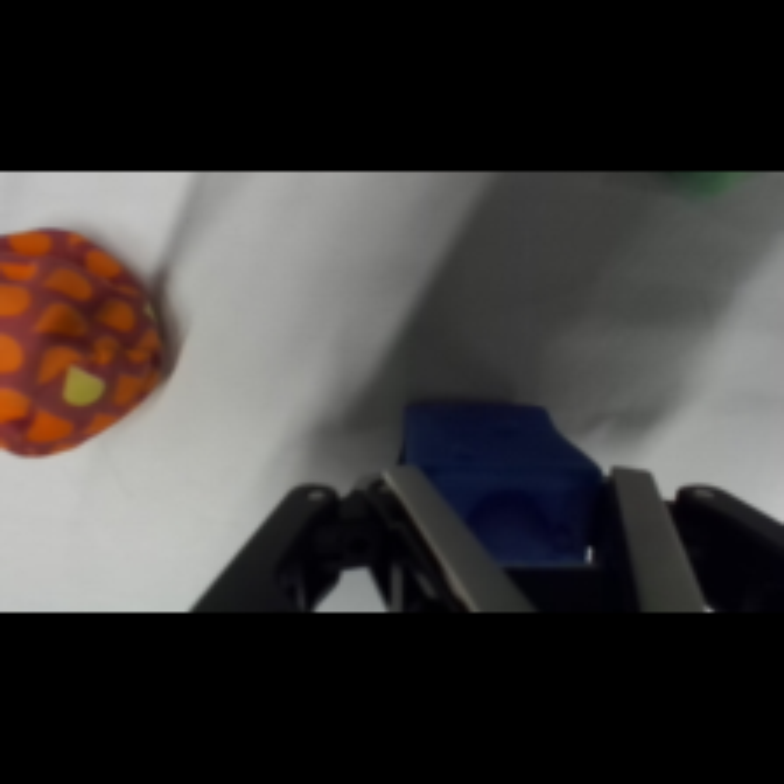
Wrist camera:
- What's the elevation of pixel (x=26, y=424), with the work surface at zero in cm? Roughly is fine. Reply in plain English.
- Measured up from the work surface, pixel (x=26, y=424) is at 5cm.
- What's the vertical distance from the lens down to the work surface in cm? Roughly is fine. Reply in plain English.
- The lens's height over the work surface is 16cm.
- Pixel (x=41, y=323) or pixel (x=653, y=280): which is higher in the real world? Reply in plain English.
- The one that's higher is pixel (x=41, y=323).
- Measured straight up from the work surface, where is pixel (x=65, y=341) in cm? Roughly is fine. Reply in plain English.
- Pixel (x=65, y=341) is 5cm above the work surface.
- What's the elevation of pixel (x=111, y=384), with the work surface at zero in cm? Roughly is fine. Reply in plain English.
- Pixel (x=111, y=384) is 4cm above the work surface.
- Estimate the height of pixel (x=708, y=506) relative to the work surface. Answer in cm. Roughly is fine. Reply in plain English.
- Measured up from the work surface, pixel (x=708, y=506) is at 7cm.
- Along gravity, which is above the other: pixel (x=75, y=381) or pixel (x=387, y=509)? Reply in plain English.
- Of pixel (x=75, y=381) and pixel (x=387, y=509), pixel (x=387, y=509) is higher.
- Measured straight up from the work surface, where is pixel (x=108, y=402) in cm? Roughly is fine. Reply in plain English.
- Measured up from the work surface, pixel (x=108, y=402) is at 4cm.
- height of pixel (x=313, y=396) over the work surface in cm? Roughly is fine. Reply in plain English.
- Measured up from the work surface, pixel (x=313, y=396) is at 0cm.
